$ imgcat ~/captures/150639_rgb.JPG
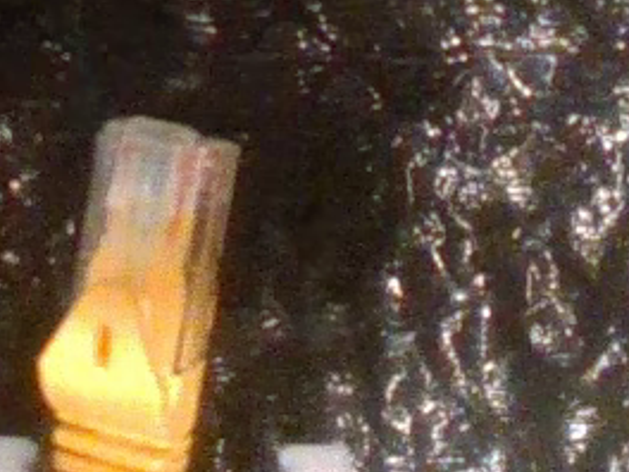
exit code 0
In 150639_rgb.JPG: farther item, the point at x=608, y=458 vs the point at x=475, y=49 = the point at x=608, y=458
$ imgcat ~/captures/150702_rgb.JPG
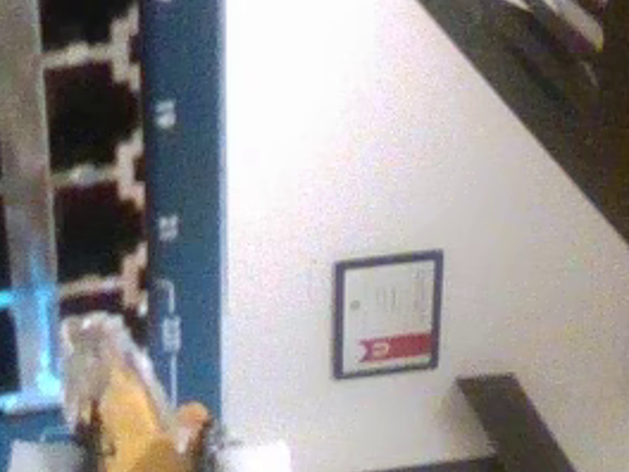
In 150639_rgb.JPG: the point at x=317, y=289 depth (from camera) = 14.4 centimeters
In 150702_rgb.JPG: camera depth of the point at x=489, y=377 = 351.6 centimeters
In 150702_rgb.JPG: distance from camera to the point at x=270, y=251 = 311.4 centimeters
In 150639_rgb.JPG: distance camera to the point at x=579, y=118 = 14.2 centimeters
